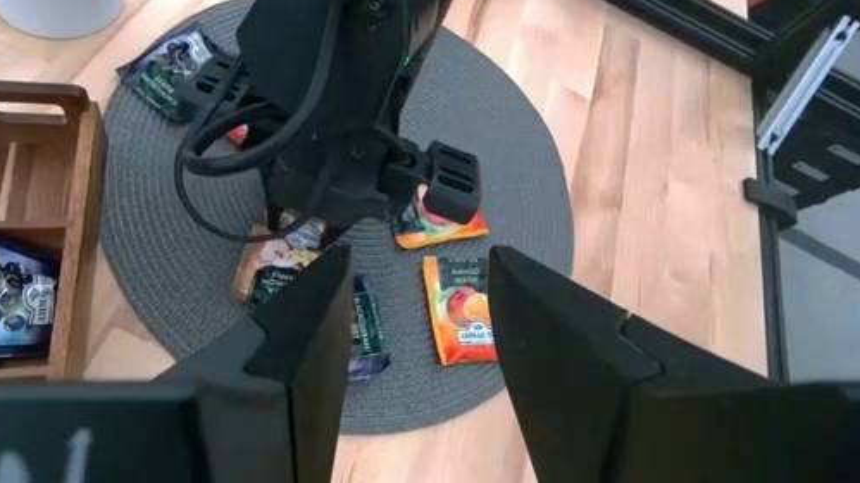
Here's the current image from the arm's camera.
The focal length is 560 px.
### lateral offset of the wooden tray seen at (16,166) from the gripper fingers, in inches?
9.3 in to the left

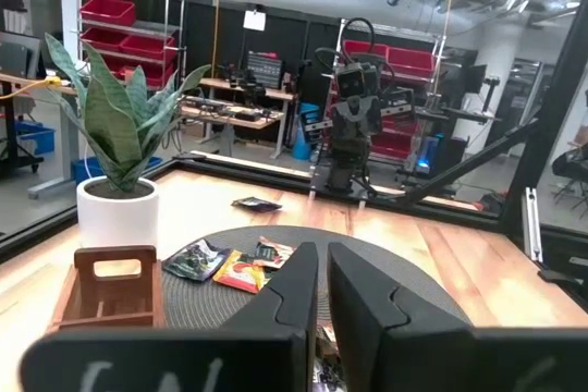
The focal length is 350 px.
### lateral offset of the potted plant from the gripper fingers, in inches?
7.1 in to the left

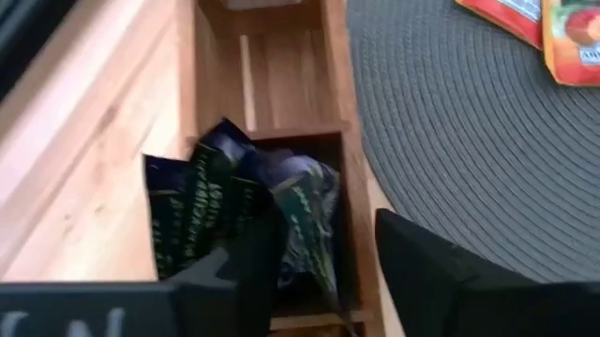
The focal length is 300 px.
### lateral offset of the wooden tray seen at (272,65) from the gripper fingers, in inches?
1.1 in to the left

